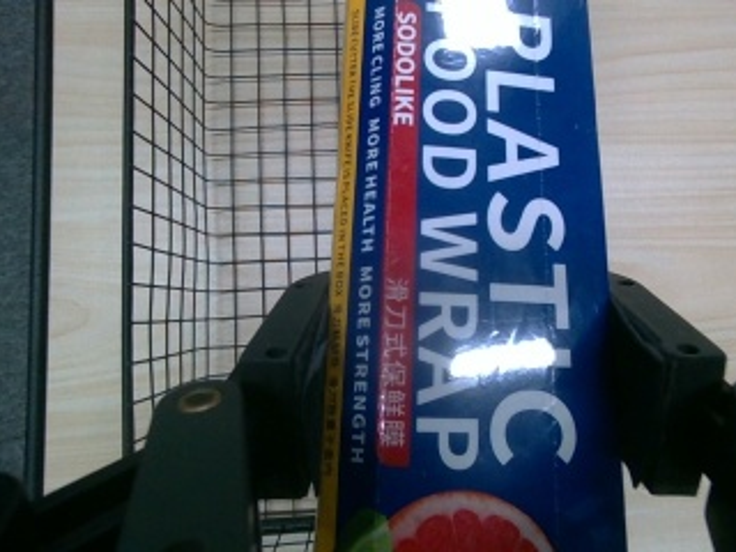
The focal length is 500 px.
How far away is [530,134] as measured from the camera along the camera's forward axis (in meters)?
0.09

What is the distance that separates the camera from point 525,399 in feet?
0.26

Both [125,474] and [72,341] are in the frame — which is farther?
[72,341]

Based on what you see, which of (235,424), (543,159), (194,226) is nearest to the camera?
(235,424)

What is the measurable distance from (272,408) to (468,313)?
34 mm

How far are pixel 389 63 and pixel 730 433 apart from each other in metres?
0.08

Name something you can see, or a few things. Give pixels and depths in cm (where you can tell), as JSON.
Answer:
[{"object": "box", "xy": [488, 277], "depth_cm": 8.4}, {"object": "mesh floor", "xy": [235, 173]}]

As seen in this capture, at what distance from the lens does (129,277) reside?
0.17m

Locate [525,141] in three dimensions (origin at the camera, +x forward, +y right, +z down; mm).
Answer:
(91, 29, -25)

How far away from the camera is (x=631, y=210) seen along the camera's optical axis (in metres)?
0.24

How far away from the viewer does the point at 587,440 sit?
7.8cm

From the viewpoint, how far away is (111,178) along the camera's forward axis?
0.817 feet

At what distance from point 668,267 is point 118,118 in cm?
28.1

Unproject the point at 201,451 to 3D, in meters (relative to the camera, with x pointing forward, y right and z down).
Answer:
(0.060, -0.019, 0.021)

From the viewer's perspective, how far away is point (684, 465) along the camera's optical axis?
0.07m

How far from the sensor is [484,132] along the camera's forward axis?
0.297ft

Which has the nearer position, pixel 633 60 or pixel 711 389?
pixel 711 389

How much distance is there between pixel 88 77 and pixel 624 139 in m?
0.27
